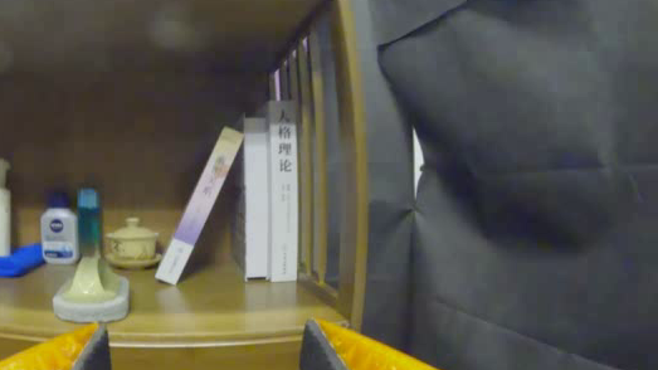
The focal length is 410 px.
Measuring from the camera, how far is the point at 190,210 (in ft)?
1.625

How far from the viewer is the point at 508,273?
2.477 feet

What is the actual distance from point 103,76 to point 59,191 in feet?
0.808

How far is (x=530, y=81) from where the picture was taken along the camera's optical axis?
2.223 ft

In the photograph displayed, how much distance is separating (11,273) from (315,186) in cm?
43.8

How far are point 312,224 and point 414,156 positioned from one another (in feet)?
2.247

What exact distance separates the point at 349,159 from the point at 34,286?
42.9cm

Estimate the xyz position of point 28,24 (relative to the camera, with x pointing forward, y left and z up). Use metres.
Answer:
(0.348, 0.344, 0.226)

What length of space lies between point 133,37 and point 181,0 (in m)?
0.126

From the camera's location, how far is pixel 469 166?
87.1cm

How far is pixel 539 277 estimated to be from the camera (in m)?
0.681

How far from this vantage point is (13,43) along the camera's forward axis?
388mm

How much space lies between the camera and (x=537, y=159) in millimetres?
686

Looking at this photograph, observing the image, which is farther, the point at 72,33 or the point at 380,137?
the point at 380,137

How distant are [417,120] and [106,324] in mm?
933

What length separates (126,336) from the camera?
12.04 inches

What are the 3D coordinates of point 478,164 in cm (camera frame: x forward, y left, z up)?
(84.2, -33.3, 4.6)

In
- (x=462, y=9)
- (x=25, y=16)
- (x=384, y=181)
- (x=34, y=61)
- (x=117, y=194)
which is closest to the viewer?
(x=25, y=16)

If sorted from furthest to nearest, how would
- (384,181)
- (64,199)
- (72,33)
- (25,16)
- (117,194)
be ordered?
(384,181)
(117,194)
(64,199)
(72,33)
(25,16)

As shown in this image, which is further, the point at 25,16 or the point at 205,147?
the point at 205,147

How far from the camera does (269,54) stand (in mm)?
596

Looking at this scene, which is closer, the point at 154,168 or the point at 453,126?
the point at 154,168

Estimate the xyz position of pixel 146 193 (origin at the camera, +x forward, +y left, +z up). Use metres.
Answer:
(0.629, 0.302, -0.018)
